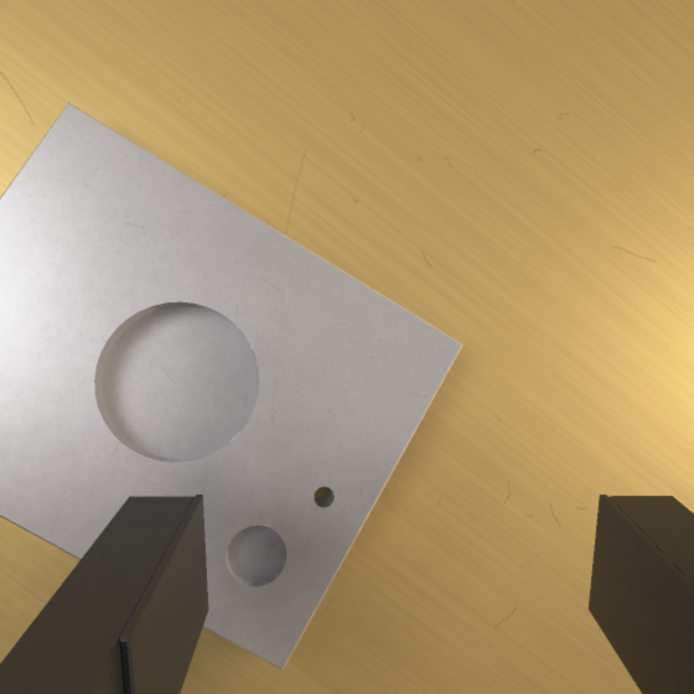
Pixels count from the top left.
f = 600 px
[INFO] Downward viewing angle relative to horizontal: 81°
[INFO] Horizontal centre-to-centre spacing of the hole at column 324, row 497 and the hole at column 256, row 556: 2 cm
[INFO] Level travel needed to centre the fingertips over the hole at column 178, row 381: 5 cm
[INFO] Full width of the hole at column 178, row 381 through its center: 3 cm
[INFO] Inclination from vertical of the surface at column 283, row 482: 90°
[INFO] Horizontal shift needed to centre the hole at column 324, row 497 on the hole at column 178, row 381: 4 cm
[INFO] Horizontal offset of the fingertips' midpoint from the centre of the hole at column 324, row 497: 1 cm
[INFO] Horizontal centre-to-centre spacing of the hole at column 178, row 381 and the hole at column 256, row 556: 4 cm
